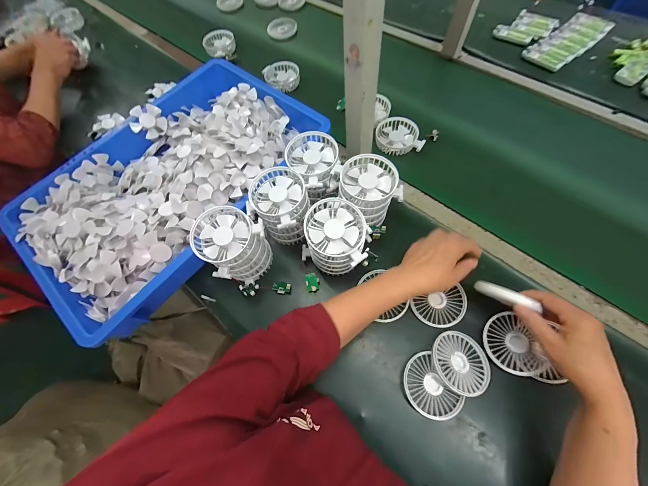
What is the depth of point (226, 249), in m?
0.41
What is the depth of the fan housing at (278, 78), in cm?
71.9
